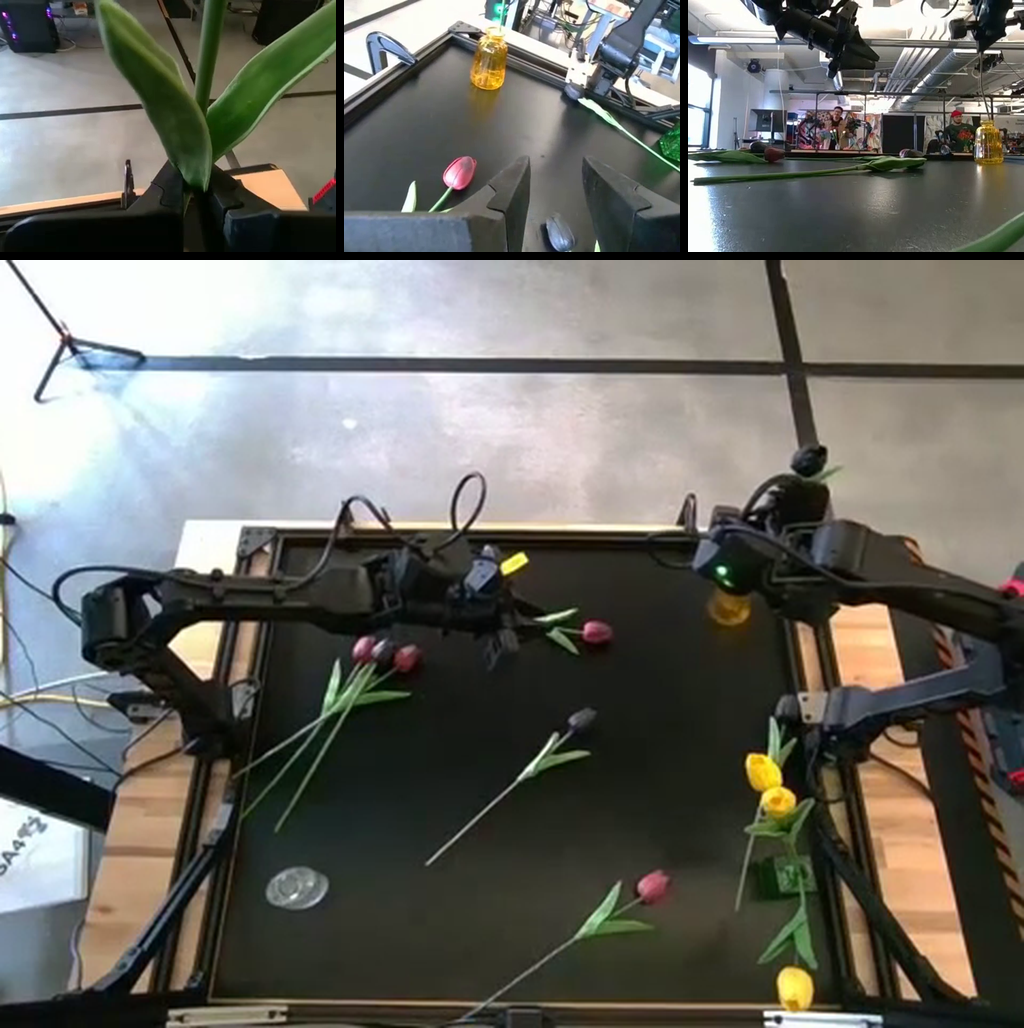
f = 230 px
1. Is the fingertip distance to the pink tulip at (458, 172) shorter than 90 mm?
No
